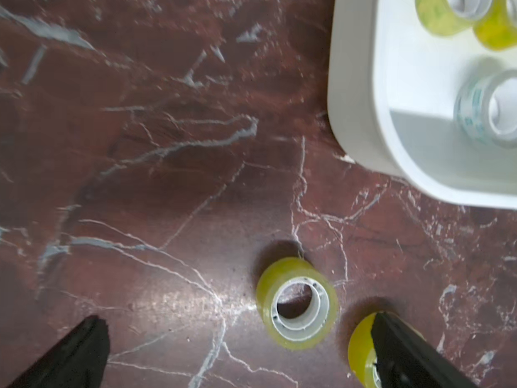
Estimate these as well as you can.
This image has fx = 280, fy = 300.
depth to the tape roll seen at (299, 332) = 166 mm
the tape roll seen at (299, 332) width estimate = 43 mm
